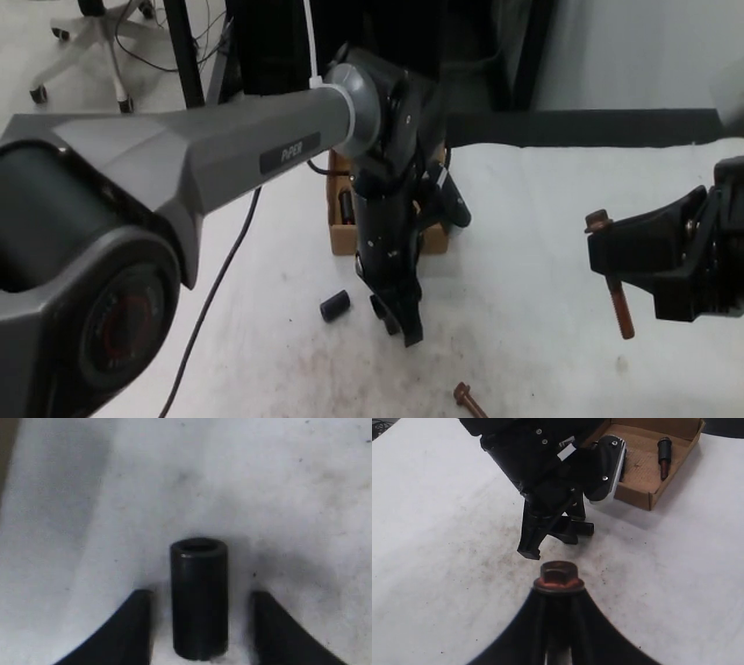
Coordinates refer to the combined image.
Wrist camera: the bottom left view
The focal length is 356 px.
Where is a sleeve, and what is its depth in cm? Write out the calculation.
Pixel: (200, 598)
Edge pixels: (198, 537), (200, 660)
Span in the image = √((200 − 198)² + (660 − 537)²) = 123 px
Real span ≈ 3.8 cm
Distance from the camera = focal length × real span / span in the image = 356 × 3.8 / 123 = 11.0 cm
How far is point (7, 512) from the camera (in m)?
0.118
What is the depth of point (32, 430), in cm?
11.1
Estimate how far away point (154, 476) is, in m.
0.113
